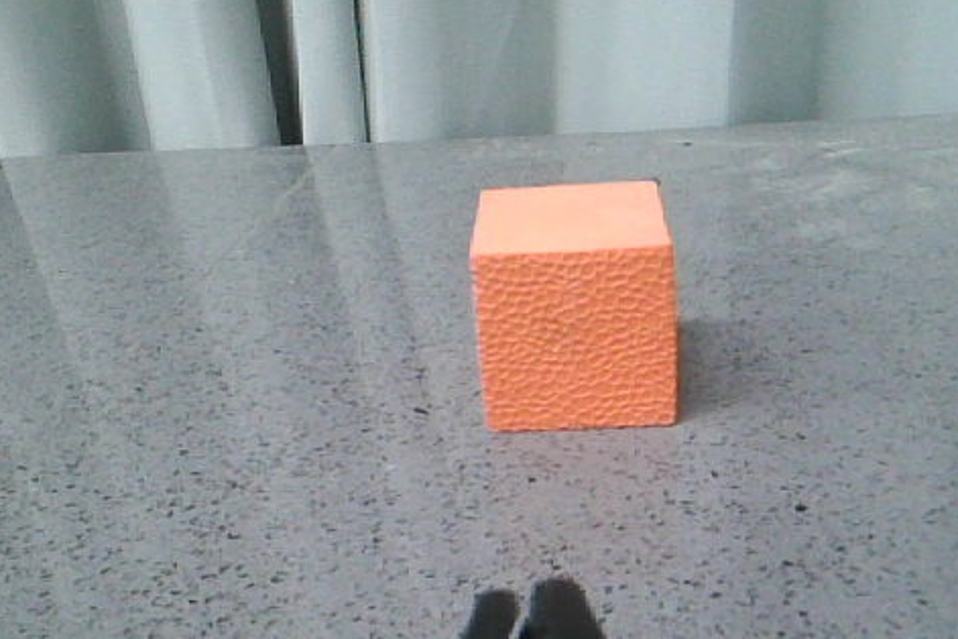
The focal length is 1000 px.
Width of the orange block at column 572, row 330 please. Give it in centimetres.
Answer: 5.8 centimeters
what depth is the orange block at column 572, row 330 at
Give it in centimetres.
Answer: 29.6 centimeters
